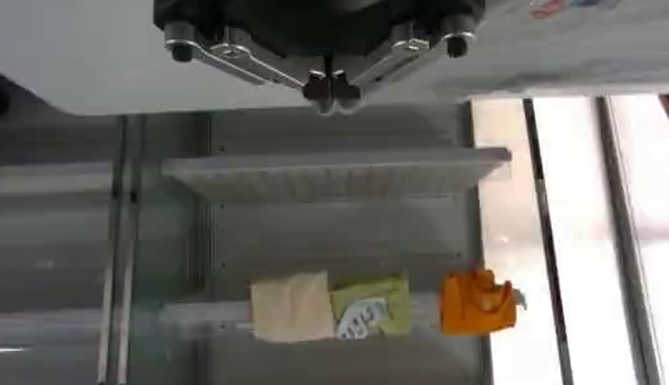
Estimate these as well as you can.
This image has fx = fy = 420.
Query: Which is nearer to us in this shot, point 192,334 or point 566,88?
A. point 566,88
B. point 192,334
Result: A. point 566,88
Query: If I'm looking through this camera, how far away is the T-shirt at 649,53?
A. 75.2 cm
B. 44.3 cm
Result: B. 44.3 cm
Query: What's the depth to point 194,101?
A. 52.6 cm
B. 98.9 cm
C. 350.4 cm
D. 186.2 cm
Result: A. 52.6 cm
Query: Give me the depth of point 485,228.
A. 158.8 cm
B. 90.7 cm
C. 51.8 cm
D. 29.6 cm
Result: A. 158.8 cm
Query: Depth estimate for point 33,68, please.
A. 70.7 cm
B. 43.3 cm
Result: B. 43.3 cm
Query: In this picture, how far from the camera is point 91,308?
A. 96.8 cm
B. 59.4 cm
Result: A. 96.8 cm
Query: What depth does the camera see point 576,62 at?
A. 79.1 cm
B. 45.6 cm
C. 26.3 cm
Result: B. 45.6 cm
